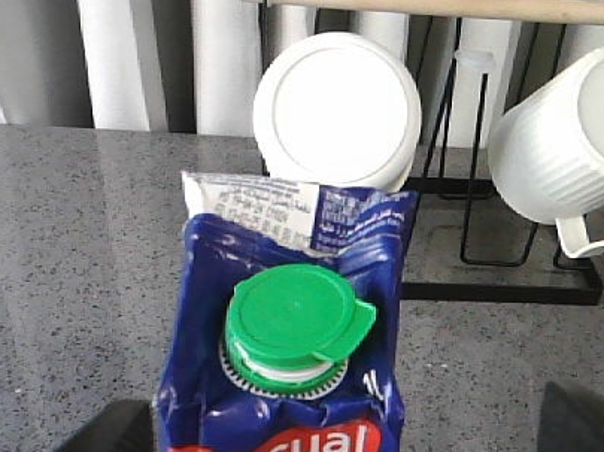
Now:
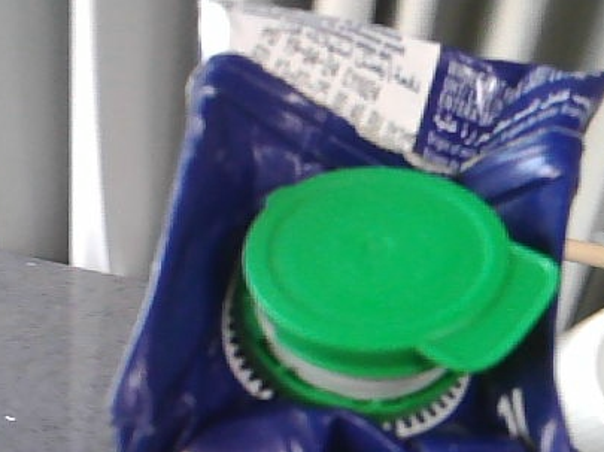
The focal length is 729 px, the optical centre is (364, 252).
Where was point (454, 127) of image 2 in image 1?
moved
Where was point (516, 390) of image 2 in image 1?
on the gripper
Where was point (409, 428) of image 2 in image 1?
moved
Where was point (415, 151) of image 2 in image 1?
moved
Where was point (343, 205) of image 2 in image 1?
moved
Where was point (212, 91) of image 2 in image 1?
moved
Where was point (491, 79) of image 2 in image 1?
moved
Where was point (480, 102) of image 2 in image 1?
moved
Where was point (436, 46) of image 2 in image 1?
moved
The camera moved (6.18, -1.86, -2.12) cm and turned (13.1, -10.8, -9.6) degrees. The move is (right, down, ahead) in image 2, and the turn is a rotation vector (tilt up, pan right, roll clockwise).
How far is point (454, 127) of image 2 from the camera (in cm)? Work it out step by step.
Same point in image 1: it moved, so can't triangulate
Estimated depth ≈ 8.9 cm
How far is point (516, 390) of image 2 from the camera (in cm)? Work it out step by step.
Same point in image 1: it moves with the camera, so can't triangulate
Estimated depth ≈ 7.8 cm
